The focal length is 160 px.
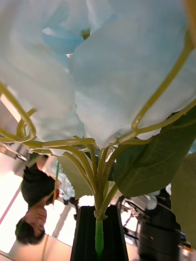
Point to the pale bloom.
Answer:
(106, 61)

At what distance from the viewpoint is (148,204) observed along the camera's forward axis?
33.6 cm

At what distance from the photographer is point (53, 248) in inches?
134.85

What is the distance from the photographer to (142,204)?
0.338 m
